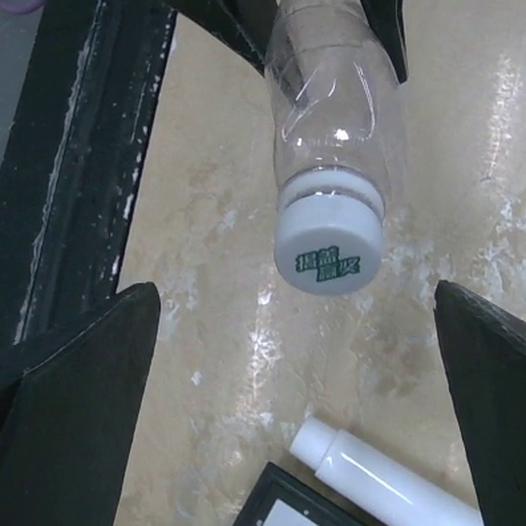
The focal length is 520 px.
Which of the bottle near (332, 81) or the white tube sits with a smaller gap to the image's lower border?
the white tube
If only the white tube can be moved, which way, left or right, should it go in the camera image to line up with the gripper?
left
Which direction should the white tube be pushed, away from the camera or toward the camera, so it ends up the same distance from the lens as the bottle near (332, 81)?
toward the camera
